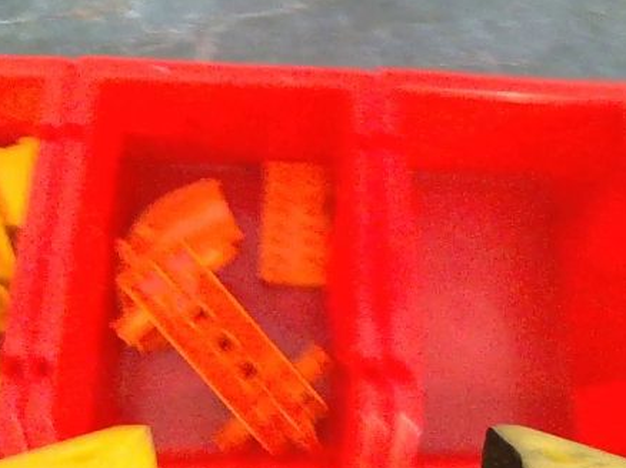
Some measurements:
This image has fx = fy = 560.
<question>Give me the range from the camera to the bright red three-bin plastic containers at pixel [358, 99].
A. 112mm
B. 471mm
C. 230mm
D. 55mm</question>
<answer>C.</answer>
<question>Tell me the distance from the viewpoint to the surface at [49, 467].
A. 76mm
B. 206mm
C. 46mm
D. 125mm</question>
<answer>A.</answer>
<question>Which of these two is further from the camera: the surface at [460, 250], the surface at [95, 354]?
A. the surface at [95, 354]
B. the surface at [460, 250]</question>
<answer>B.</answer>
